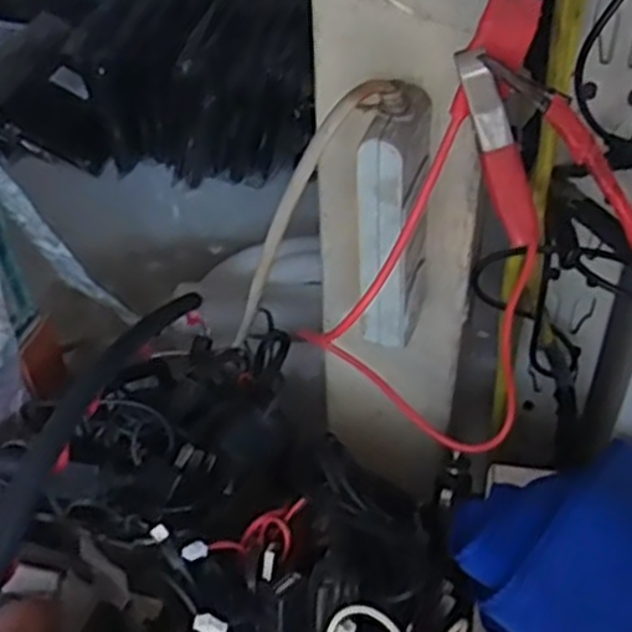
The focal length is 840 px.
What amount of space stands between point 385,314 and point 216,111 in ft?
1.453

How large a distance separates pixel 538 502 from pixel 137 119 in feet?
1.984

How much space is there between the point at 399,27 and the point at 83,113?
1.911ft

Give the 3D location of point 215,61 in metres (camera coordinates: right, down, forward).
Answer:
(-0.094, -0.239, 0.785)

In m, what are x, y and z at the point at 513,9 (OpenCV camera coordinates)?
(0.069, -0.108, 0.281)

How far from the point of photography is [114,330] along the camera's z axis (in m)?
0.608

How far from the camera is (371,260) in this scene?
37.2 centimetres

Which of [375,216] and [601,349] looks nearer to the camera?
[375,216]

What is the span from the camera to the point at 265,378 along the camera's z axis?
51.2 cm

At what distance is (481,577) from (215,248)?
435 millimetres

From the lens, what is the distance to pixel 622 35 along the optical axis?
35.1 centimetres

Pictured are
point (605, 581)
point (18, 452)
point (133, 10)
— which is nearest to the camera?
point (605, 581)

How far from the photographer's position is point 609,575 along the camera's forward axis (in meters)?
0.364

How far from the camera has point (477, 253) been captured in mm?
415

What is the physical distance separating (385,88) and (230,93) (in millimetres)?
474

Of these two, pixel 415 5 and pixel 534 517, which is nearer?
pixel 415 5

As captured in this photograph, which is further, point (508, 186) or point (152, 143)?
point (152, 143)

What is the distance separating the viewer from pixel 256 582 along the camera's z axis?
388 millimetres

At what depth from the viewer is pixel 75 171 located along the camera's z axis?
86.4 cm

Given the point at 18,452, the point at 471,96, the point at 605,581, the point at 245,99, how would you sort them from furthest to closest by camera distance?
the point at 245,99, the point at 18,452, the point at 605,581, the point at 471,96

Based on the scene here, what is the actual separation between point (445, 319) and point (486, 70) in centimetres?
18.1

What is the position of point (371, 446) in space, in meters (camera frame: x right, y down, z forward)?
(0.036, 0.081, 0.540)

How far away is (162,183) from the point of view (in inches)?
34.68
